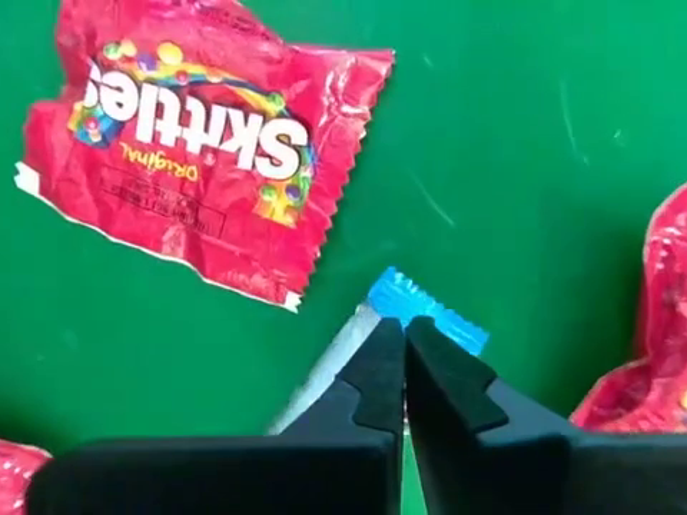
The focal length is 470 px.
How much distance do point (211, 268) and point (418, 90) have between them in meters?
0.068

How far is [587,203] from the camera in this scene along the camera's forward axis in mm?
111

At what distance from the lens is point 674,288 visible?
0.323 ft

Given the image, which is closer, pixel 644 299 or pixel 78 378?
pixel 644 299

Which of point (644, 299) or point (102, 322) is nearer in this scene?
point (644, 299)

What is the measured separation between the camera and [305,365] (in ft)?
0.410

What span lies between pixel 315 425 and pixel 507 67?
3.63 inches

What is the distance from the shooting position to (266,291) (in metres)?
0.119

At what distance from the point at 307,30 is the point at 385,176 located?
3.9cm

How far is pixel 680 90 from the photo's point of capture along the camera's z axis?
0.343ft

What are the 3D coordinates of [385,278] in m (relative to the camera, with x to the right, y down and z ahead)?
(0.011, 0.005, 0.116)

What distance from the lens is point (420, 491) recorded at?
126 mm

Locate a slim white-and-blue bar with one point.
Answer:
[425,306]

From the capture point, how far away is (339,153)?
0.111 m

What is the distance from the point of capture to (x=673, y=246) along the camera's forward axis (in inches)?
3.84

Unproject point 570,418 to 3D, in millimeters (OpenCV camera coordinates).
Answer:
(56, 40, 113)

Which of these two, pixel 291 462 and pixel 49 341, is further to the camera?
pixel 49 341

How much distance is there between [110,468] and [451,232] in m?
0.094
